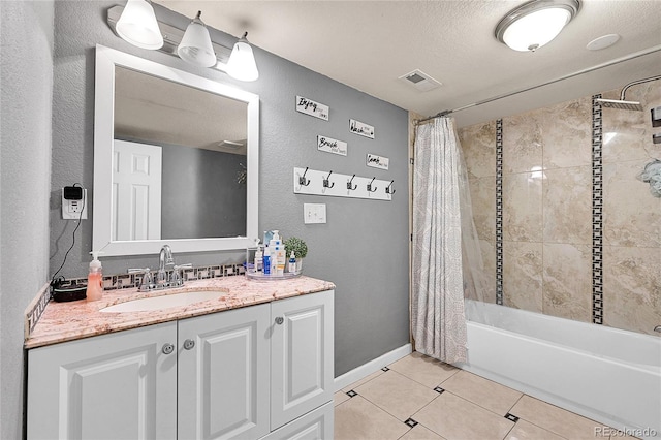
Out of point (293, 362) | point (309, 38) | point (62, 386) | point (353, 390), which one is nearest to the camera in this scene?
point (62, 386)

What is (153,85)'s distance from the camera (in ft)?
4.73

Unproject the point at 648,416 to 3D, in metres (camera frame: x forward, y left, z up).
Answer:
(1.65, -1.82, -1.13)

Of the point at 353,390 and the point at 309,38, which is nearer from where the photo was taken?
the point at 309,38

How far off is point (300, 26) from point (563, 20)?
1.37 m

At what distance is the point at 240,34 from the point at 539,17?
5.28ft

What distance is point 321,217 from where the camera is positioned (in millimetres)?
2092

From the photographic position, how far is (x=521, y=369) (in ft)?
7.03

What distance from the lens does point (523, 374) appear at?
2.13 meters

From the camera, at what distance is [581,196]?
2520mm

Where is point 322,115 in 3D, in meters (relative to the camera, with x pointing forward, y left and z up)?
(2.11, 0.06, 0.77)

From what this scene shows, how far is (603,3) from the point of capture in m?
1.41

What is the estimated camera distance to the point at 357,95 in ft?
7.77

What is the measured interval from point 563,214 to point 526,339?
4.08 ft

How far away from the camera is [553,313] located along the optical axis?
264 cm

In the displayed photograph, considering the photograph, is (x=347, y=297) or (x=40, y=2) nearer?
(x=40, y=2)

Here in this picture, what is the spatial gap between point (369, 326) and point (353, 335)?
18cm

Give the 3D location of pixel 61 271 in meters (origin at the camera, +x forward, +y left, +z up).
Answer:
(1.21, 1.13, -0.22)

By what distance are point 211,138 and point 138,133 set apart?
0.35 meters

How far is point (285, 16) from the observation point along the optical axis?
152cm

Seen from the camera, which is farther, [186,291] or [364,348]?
[364,348]

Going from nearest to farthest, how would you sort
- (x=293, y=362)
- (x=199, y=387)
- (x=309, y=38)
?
(x=199, y=387) < (x=293, y=362) < (x=309, y=38)

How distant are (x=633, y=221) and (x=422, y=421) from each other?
2256 millimetres
